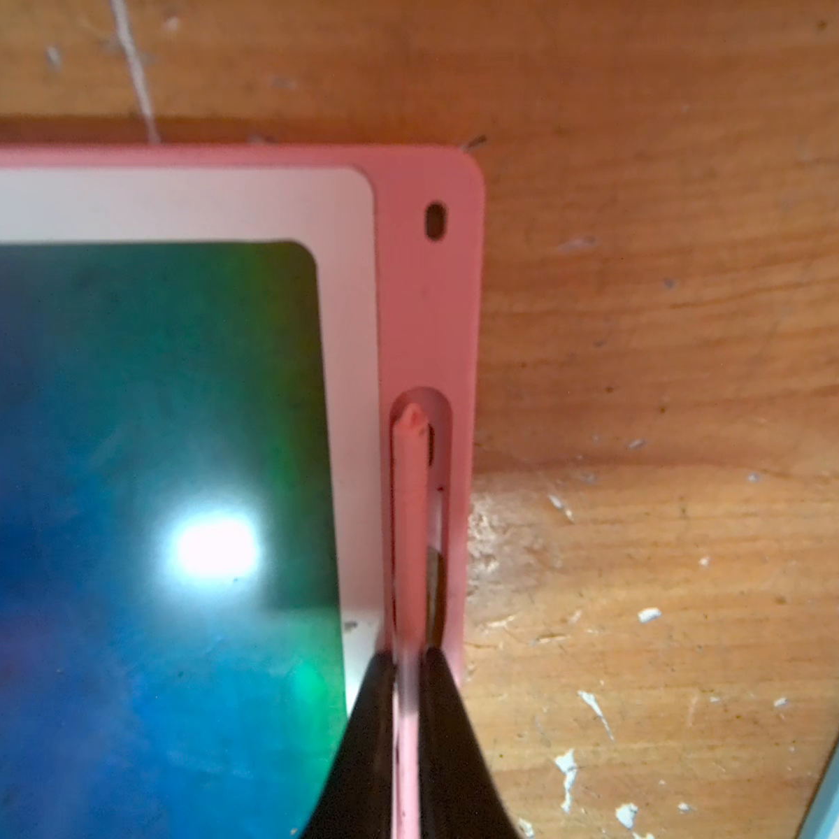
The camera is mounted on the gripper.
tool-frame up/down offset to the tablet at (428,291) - Up: 7.2 cm
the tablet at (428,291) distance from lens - 6.9 cm
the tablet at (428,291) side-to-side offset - Right: 0.2 cm
